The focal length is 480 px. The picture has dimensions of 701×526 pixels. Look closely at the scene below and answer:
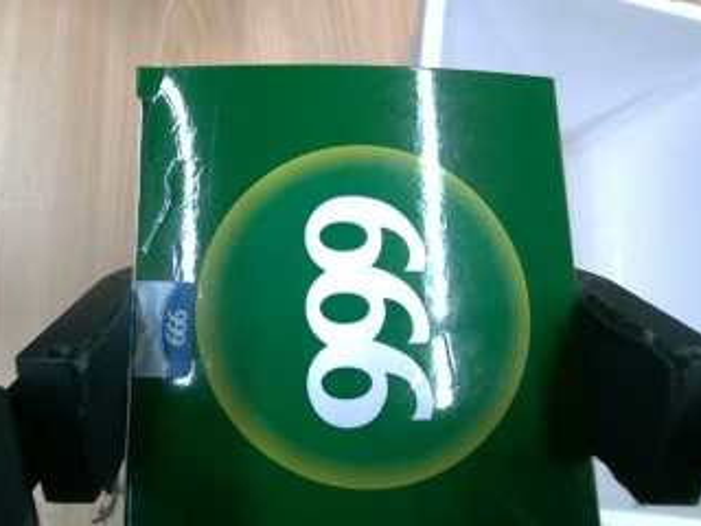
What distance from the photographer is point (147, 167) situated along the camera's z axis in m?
0.08

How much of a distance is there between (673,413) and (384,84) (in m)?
0.07

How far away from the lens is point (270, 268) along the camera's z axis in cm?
8.2

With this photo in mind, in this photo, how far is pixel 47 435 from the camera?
0.06 metres

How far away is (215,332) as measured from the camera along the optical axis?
0.261 ft

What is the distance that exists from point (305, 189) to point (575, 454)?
6.5 centimetres

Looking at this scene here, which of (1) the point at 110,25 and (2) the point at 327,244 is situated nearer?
(2) the point at 327,244

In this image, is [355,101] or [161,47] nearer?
[355,101]

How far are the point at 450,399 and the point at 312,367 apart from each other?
0.02 metres

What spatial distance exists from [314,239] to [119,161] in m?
0.25

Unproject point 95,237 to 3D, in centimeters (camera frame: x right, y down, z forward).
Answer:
(-15.2, -1.5, 27.1)

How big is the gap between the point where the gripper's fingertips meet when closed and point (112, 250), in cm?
21.3

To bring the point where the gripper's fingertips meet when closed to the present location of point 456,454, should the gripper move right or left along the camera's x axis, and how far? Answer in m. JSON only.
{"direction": "right", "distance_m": 0.019}

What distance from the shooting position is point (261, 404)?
0.259ft

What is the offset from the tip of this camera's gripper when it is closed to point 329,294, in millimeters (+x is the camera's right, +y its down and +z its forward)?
(-3, -1, -30)

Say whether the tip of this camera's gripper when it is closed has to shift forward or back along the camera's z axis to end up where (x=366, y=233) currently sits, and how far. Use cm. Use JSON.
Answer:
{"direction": "back", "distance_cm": 2.8}

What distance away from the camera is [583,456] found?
8.5 cm

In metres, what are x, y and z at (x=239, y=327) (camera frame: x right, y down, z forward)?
(-0.019, 0.011, 0.080)

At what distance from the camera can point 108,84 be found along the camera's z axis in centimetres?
29.2

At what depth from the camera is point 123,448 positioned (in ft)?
0.25

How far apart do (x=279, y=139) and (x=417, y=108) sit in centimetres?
2.6

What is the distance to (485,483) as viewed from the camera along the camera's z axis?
8.2 cm

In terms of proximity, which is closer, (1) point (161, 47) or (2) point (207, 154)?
(2) point (207, 154)

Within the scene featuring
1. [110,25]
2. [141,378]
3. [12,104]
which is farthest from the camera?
[110,25]

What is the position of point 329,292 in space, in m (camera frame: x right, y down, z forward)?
(-0.004, 0.005, 0.083)

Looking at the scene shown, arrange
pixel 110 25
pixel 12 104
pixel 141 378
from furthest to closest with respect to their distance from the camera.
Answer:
pixel 110 25 > pixel 12 104 > pixel 141 378

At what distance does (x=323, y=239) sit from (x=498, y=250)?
0.03 meters
